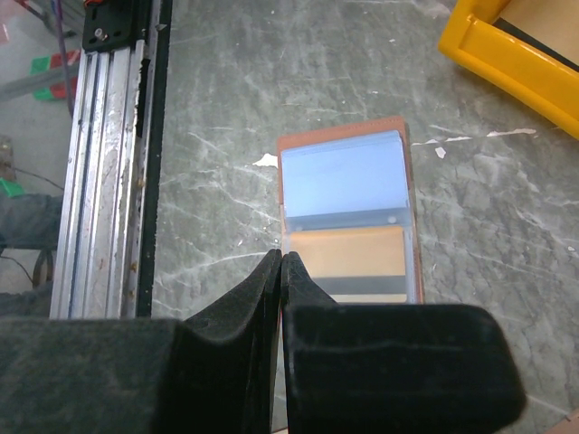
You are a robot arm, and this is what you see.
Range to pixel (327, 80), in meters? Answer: 0.306 meters
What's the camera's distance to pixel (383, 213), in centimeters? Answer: 26.2 centimeters
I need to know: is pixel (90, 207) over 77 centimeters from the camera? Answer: nope
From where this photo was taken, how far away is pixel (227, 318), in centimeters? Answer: 7.9 centimeters
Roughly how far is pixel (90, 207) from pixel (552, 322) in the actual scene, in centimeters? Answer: 41.0 centimeters
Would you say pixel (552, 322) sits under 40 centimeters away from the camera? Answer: yep
